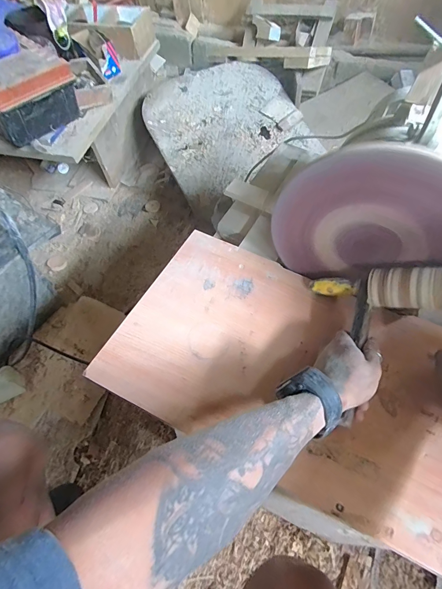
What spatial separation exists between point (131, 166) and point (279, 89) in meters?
0.654

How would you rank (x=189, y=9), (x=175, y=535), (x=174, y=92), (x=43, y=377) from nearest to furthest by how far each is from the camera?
(x=175, y=535) → (x=43, y=377) → (x=174, y=92) → (x=189, y=9)

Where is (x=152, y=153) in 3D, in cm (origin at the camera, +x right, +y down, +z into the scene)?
(-28.6, -59.4, 135.4)

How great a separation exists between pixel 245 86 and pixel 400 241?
1.112 metres

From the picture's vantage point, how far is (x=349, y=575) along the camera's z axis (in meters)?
0.534

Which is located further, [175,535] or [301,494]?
[301,494]

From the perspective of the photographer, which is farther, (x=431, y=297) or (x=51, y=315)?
(x=51, y=315)

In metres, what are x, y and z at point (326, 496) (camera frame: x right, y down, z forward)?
(0.113, 0.216, 0.344)

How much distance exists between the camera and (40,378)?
77.3 centimetres

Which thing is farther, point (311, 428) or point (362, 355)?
point (362, 355)

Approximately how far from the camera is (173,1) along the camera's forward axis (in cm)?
182.9

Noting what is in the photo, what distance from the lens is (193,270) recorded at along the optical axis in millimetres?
517

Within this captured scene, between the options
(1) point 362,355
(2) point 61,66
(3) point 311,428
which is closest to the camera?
(3) point 311,428

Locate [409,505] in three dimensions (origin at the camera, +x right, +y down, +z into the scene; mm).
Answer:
(201, 225, 344)

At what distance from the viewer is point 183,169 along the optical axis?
1.079 m

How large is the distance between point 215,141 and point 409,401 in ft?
3.362

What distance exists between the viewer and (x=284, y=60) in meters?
1.224

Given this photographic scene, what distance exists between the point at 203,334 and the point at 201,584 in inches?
17.18

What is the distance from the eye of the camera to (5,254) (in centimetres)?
56.9

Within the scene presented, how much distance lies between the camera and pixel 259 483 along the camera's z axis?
245 mm

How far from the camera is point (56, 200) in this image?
1.211 m

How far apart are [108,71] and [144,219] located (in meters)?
0.516

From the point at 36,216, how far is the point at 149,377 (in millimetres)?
426
